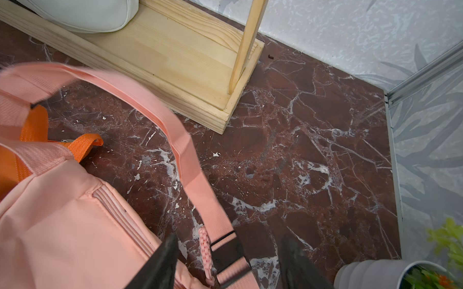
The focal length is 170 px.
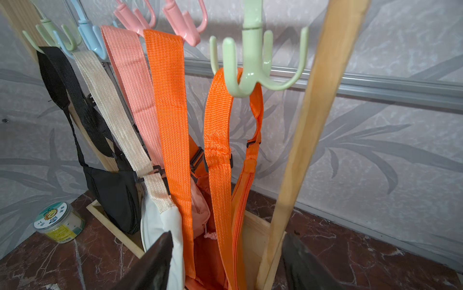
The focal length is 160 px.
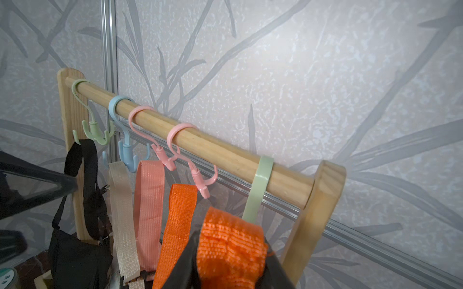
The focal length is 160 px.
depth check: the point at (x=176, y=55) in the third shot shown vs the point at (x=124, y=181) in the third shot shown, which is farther the point at (x=176, y=55) in the third shot shown
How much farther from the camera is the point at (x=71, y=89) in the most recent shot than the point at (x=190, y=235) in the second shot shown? 11.5cm
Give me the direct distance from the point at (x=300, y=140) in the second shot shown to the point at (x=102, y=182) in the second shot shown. about 59.7cm
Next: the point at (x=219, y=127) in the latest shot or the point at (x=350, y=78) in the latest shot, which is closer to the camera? the point at (x=350, y=78) in the latest shot
